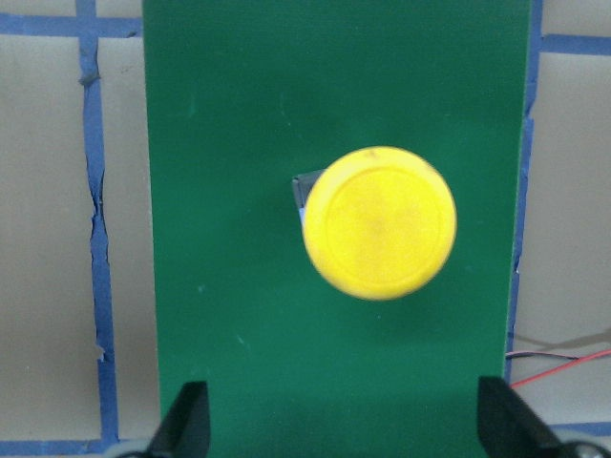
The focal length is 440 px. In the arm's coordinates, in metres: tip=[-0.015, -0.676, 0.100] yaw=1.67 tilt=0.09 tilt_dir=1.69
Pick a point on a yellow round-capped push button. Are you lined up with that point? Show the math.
Yellow round-capped push button: at (380, 214)
Where the gripper would land: (329, 357)
Gap right in the picture ≈ 0.007 m
Gap up in the picture ≈ 0.065 m
Picture right, in the arm's axes = (cos(yaw), sin(yaw)) = (cos(1.67), sin(1.67)) = (-0.099, 0.995)
Picture up, in the arm's axes = (-sin(yaw), cos(yaw)) = (-0.995, -0.099)
Move = gap right × picture right + gap up × picture up = 0.007 × (-0.099, 0.995) + 0.065 × (-0.995, -0.099) = (-0.065, 0.001) m
Goal = tip + move = (-0.015, -0.676) + (-0.065, 0.001) = (-0.080, -0.675) m
Distance to move = √((-0.065)² + 0.001²) = 0.065 m
Lined up (within 0.02 m)? 0.065 ≥ 0.02, so no
